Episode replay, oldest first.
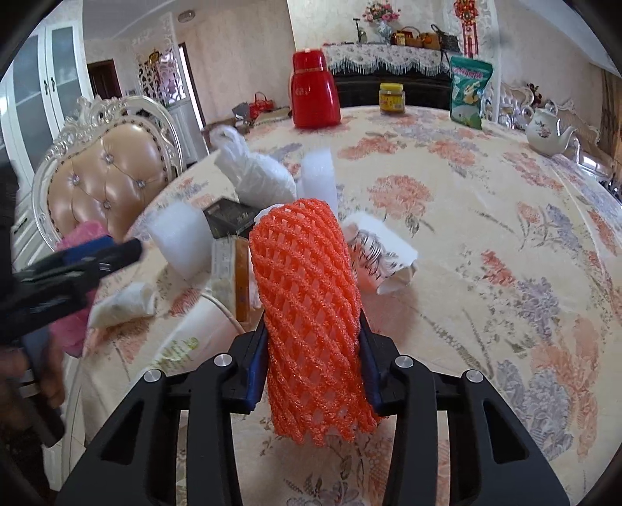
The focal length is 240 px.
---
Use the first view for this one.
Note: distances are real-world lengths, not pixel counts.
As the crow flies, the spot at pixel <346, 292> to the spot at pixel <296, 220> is 4.6 cm.
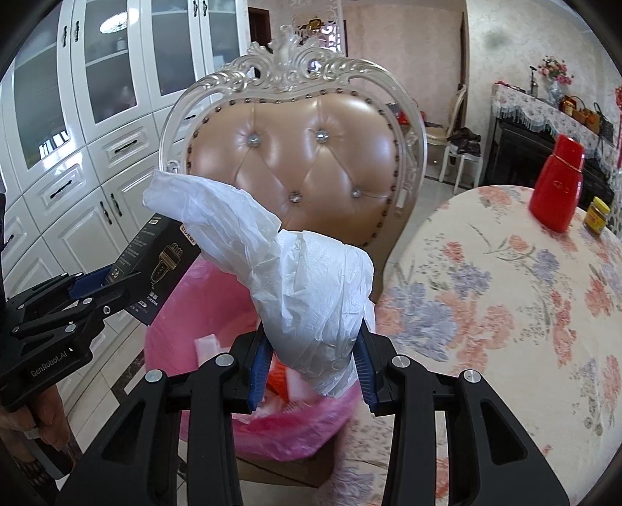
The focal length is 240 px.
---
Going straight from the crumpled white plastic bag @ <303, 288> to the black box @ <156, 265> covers 11.6 cm.
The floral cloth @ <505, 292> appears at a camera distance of 26.1 cm.
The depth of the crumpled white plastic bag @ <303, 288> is 8.7 cm.
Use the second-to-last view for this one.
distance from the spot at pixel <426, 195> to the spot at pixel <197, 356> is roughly 31.4 cm
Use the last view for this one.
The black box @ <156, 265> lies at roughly 13.8 cm from the camera.
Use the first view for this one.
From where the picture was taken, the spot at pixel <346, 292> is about 10.3 cm away.
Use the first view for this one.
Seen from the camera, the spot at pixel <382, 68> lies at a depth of 171.9 cm.
